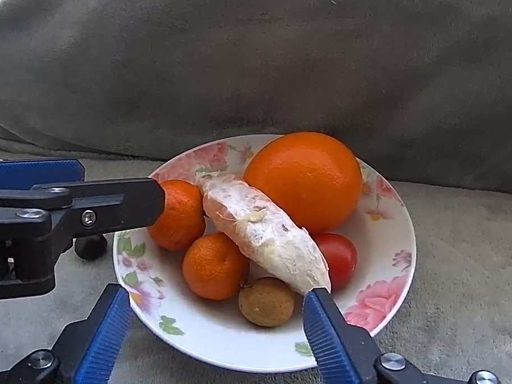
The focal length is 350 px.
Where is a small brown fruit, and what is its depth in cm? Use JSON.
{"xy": [266, 302], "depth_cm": 16.2}
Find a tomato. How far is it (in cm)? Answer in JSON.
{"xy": [340, 257], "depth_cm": 17.3}
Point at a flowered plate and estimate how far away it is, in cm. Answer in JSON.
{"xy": [391, 299], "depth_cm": 15.1}
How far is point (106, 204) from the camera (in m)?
0.110
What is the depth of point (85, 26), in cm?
21.4
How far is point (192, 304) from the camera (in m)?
0.181
